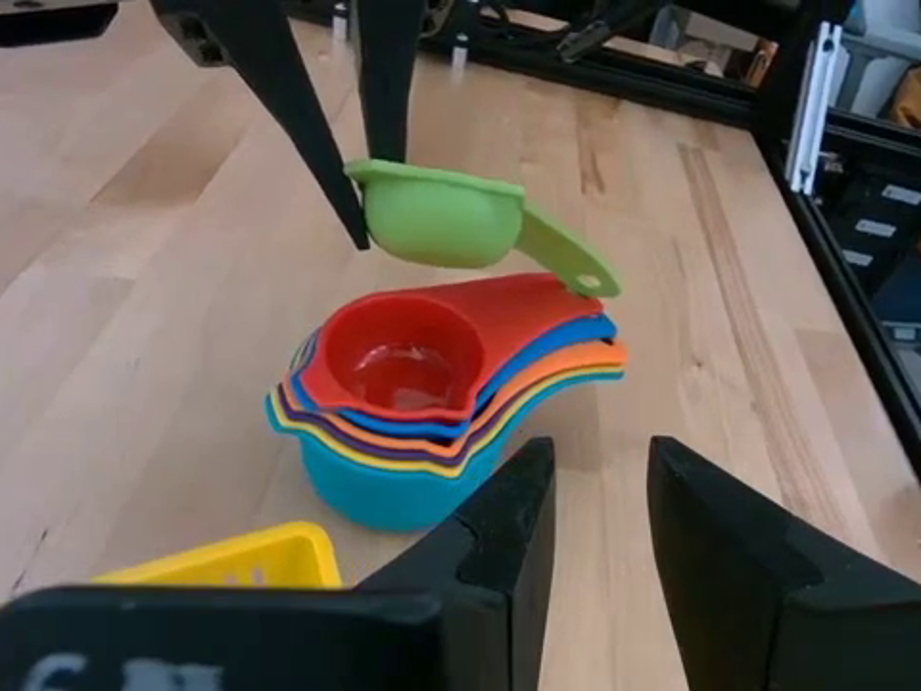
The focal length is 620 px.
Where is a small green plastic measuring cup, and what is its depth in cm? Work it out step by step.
Position in the image: (448, 219)
Endpoints: (475, 268), (491, 181)
Apparent span = sqrt((491 - 475)**2 + (268 - 181)**2) = 88 px
Physical span ~ 2.7 cm
Depth = focal length * physical span / apparent span = 620 * 2.7 / 88 = 19.0 cm
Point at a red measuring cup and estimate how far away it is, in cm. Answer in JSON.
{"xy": [413, 346], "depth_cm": 25.8}
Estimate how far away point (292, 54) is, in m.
0.167
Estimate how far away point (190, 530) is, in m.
0.228
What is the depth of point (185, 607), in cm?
3.5
